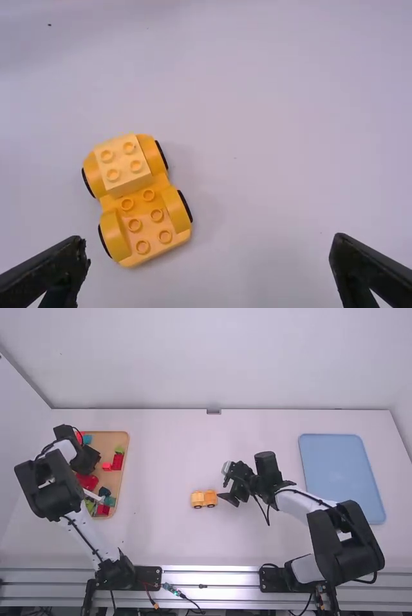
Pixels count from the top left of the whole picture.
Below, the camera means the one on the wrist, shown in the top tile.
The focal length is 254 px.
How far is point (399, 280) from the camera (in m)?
0.06
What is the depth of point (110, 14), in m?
0.31
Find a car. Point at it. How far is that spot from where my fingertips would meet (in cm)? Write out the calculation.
Where the fingertips would meet: pixel (208, 249), depth ≈ 9.5 cm
Car: pixel (147, 230), depth ≈ 17.1 cm
Ahead = object depth − fingertip depth = 17.1 − 9.5 = 7.6 cm
Right of the fingertips ≈ -4.1 cm
Down from the fingertips ≈ 1.5 cm
Straight-line distance = √(ahead² + right² + down²) = √(7.6² + (-4.1)² + 1.5²) = 8.8 cm
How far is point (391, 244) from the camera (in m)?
0.19
